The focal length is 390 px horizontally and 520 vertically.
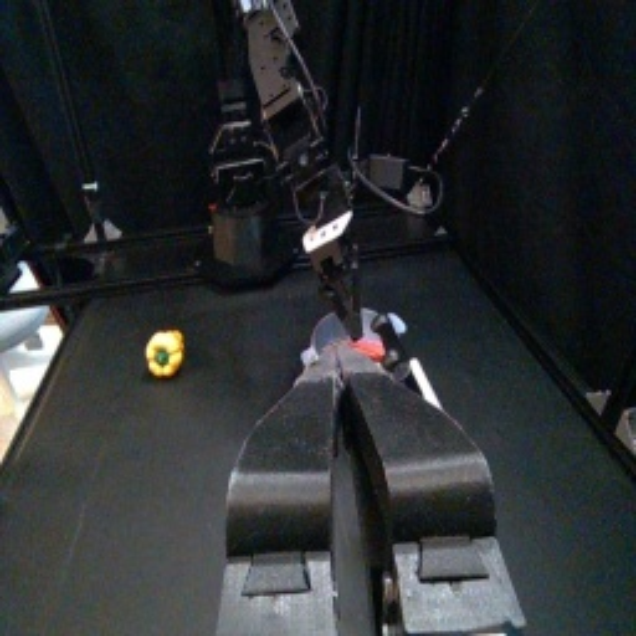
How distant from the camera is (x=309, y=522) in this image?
0.06 metres

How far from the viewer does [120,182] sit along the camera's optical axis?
1.02m

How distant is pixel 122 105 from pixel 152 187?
16.1 centimetres

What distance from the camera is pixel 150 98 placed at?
95.8 cm

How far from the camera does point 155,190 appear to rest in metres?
1.04

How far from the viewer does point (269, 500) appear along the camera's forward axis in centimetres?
6.3

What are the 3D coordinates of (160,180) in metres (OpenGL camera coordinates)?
(-0.425, 0.271, -1.034)

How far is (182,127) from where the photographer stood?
39.17 inches

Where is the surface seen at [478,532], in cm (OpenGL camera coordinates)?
(2.6, -2.7, -6.4)

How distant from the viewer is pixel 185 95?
969 mm

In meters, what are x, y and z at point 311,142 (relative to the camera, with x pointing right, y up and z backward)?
(-0.010, 0.159, -0.478)

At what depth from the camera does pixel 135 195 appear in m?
1.03

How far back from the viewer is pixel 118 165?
1.00 meters
